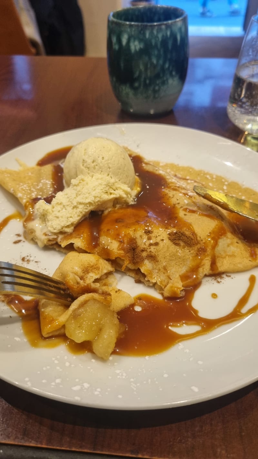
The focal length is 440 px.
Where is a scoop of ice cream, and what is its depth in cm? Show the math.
Pixel: (80, 202)
Opposite edges: (34, 220), (126, 185)
Apparent size = √((126 - 34)² + (220 - 185)²) = 98 px
True size ≈ 8.3 cm
Depth = focal length · true size / apparent size = 440 · 8.3 / 98 = 37.3 cm
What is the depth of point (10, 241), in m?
0.362
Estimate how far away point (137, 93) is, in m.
0.472
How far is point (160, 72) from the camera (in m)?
0.454
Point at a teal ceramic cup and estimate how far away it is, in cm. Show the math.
Pixel: (147, 57)
Opposite edges: (145, 114), (149, 6)
Apparent size = √((149 - 145)² + (114 - 6)²) = 108 px
True size ≈ 11.3 cm
Depth = focal length · true size / apparent size = 440 · 11.3 / 108 = 46.0 cm
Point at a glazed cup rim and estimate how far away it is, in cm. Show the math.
Pixel: (148, 7)
Opposite edges: (108, 17), (186, 14)
Apparent size = √((186 - 108)² + (17 - 14)²) = 78 px
True size ≈ 8.0 cm
Depth = focal length · true size / apparent size = 440 · 8.0 / 78 = 45.1 cm
